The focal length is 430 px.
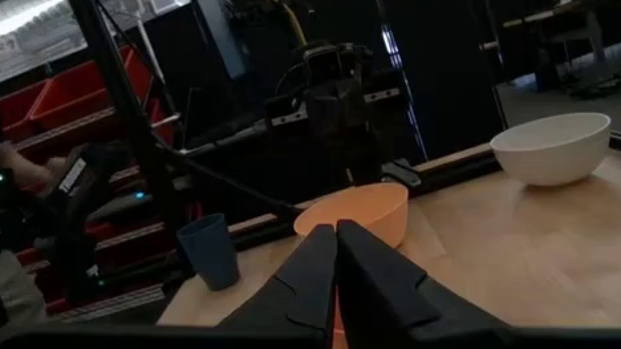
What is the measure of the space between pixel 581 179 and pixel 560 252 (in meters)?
0.201

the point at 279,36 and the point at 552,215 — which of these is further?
the point at 279,36

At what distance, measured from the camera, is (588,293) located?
395 mm

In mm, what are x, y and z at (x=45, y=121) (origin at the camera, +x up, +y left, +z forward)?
(258, 1293, 2031)

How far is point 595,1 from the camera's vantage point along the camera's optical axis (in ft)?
13.310

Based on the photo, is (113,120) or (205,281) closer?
(205,281)

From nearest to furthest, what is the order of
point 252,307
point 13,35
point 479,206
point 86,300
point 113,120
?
point 252,307 → point 479,206 → point 86,300 → point 113,120 → point 13,35

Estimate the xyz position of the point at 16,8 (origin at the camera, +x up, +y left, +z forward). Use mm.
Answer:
(1431, 2541, 3550)

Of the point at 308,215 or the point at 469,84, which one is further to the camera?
the point at 469,84

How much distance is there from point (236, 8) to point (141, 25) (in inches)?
50.03

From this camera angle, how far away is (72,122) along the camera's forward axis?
2.037 m

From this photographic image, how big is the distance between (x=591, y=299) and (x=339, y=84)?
0.351 meters

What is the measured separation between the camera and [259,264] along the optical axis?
70.8 centimetres

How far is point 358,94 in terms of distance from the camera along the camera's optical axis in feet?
1.843

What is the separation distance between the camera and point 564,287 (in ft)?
1.359

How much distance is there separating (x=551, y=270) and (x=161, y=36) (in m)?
2.399

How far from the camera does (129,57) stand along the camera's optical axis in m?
2.239

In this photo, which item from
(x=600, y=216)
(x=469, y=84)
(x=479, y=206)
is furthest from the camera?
(x=469, y=84)

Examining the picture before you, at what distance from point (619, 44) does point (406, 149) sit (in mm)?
2855

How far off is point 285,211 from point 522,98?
442.0 cm

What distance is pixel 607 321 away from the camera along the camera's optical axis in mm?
355

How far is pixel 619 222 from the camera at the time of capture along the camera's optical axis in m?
0.485

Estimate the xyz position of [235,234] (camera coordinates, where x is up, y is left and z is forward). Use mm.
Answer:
(-116, 147, 837)
